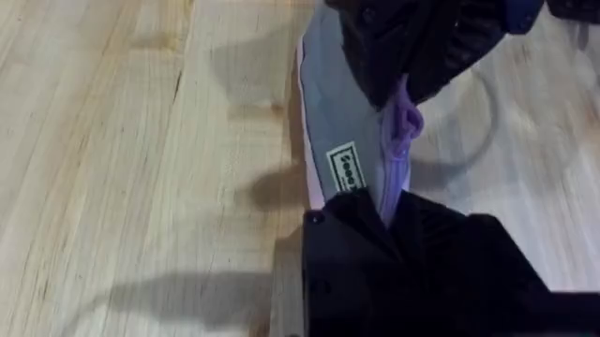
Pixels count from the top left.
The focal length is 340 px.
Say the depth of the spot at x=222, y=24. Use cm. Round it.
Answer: 32 cm
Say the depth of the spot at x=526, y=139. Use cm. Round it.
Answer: 31 cm
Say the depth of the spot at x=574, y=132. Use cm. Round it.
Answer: 32 cm
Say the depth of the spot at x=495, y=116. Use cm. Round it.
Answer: 32 cm
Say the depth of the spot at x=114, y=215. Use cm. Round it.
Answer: 24 cm
